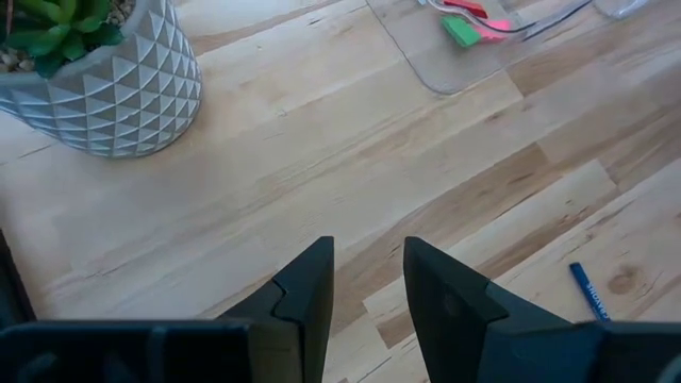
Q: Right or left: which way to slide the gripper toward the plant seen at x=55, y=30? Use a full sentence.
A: With respect to the fingers, the plant seen at x=55, y=30 is located on the left.
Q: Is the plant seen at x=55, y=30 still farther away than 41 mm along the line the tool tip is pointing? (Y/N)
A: Y
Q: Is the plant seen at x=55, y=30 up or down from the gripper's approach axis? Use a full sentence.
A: In the tool frame, the vertical direction toward the plant seen at x=55, y=30 is up.
